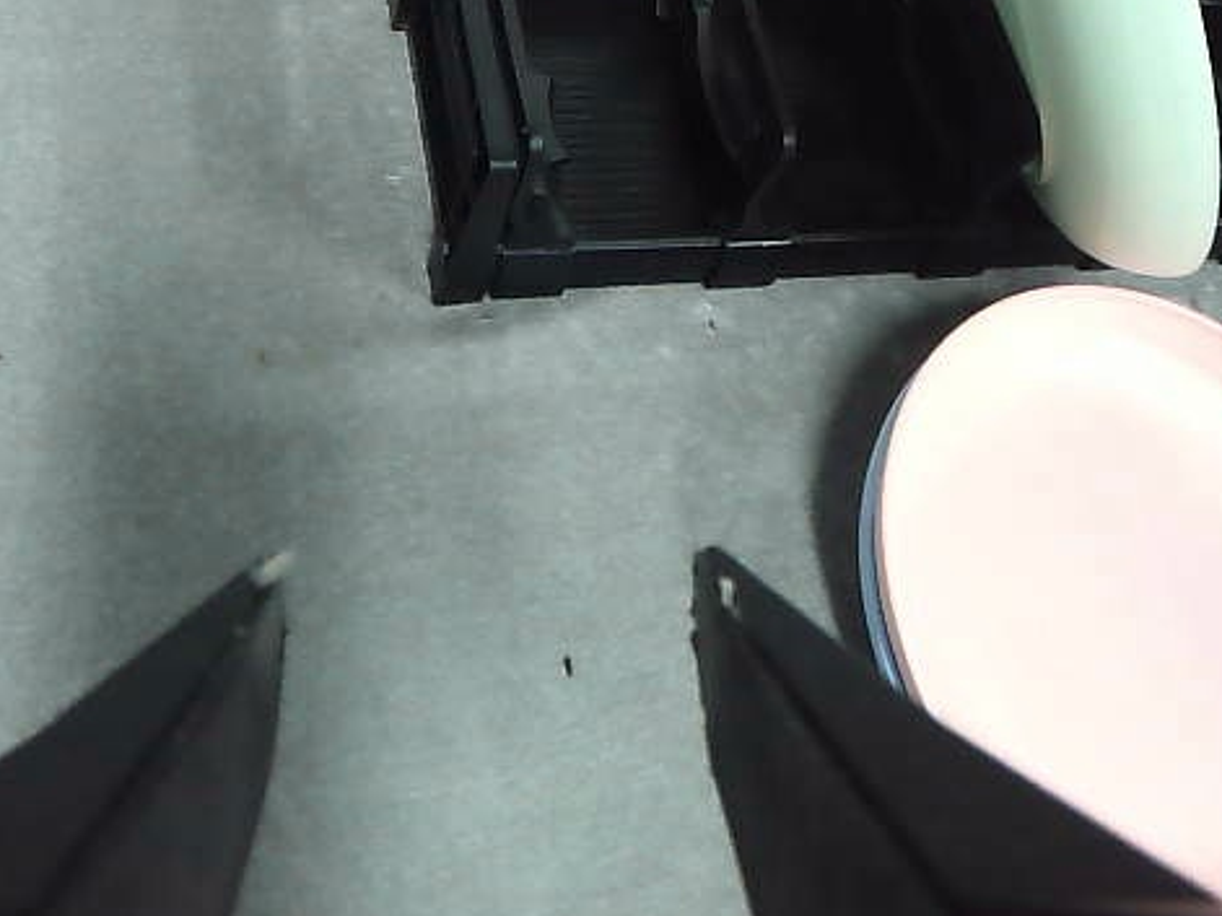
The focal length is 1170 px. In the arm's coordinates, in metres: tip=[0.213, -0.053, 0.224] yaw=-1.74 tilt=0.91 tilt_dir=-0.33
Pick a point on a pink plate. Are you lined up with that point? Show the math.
Pink plate: at (1090, 512)
Going straight down, the gripper lands at: (335, 839)
Error right in the image ~ 0.234 m
Error up in the image ~ 0.101 m
Image right, in the arm's axes = (cos(yaw), sin(yaw)) = (cos(-1.74), sin(-1.74)) = (-0.168, -0.986)
Image up, in the arm's axes = (-sin(yaw), cos(yaw)) = (0.986, -0.168)
Move = error right * image right + error up * image up = 0.234 * (-0.168, -0.986) + 0.101 * (0.986, -0.168) = (0.060, -0.248) m
Target = tip + move = (0.213, -0.053) + (0.060, -0.248) = (0.273, -0.301) m
Distance to move = sqrt(0.060**2 + (-0.248)**2) = 0.255 m
Lined up (within 0.02 m)? 0.255 >= 0.02, so no
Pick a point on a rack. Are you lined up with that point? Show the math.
Rack: at (694, 123)
Going straight down, the gripper lands at: (335, 839)
Error right in the image ~ 0.105 m
Error up in the image ~ 0.226 m
Image right, in the arm's axes = (cos(yaw), sin(yaw)) = (cos(-1.74), sin(-1.74)) = (-0.168, -0.986)
Image up, in the arm's axes = (-sin(yaw), cos(yaw)) = (0.986, -0.168)
Move = error right * image right + error up * image up = 0.105 * (-0.168, -0.986) + 0.226 * (0.986, -0.168) = (0.205, -0.141) m
Target = tip + move = (0.213, -0.053) + (0.205, -0.141) = (0.418, -0.194) m
Distance to move = sqrt(0.205**2 + (-0.141)**2) = 0.249 m
Lined up (within 0.02 m)? 0.249 >= 0.02, so no
